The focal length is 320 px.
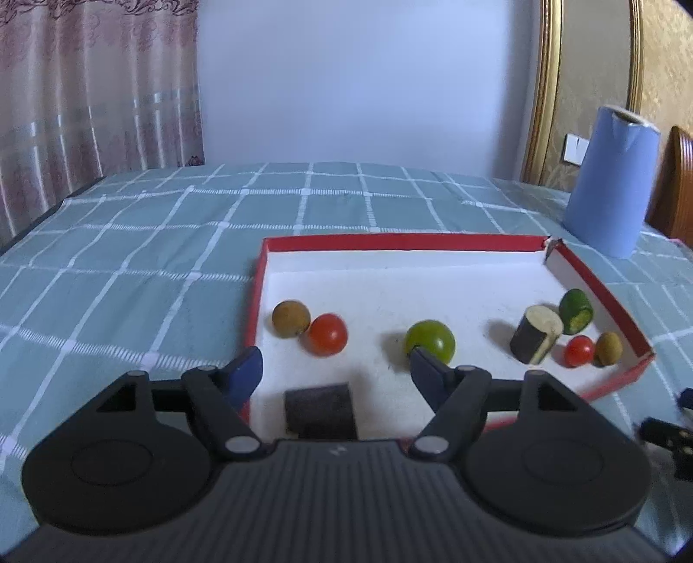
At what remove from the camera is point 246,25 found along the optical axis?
34.02 inches

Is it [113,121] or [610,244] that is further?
[113,121]

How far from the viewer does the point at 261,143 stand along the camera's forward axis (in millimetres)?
1116

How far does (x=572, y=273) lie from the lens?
27.9 centimetres

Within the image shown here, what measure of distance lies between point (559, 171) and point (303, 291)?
3.190 feet

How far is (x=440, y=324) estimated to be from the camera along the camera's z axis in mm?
195

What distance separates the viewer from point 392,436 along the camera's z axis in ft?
0.53

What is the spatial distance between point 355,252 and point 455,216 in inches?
8.05

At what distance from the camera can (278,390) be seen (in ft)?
0.61

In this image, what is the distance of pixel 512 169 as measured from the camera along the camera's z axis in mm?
955

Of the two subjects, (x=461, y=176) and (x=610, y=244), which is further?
(x=461, y=176)

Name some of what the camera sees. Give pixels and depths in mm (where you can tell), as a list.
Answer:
- cucumber chunk (575, 311): 220 mm
- green tomato (430, 340)
- small red tomato (579, 351): 191 mm
- red-walled tray (390, 241): 289 mm
- brown longan (291, 318): 209 mm

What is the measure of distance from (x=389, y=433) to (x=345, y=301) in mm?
117

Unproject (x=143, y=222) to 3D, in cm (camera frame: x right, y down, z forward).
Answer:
(-25.7, -6.9, 36.6)

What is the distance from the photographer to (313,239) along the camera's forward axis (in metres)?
0.28

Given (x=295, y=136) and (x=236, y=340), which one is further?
(x=295, y=136)

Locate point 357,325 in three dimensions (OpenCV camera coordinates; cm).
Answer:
(1.3, 3.8, 23.5)
